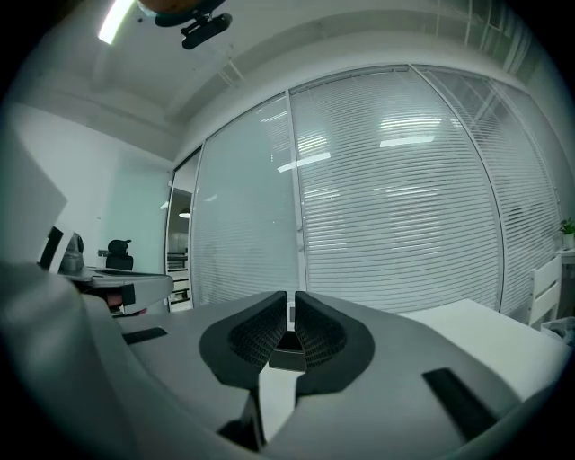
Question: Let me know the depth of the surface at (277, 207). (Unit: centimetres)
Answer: The surface at (277, 207) sits about 77.4 cm away.

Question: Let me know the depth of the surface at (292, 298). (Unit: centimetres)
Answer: The surface at (292, 298) sits about 67.0 cm away.

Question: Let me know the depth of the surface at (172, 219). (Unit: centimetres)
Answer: The surface at (172, 219) sits about 184.6 cm away.

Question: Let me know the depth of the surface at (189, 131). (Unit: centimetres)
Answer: The surface at (189, 131) sits about 169.8 cm away.

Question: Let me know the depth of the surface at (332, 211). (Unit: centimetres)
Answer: The surface at (332, 211) sits about 64.3 cm away.

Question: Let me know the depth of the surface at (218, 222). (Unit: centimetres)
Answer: The surface at (218, 222) sits about 98.6 cm away.

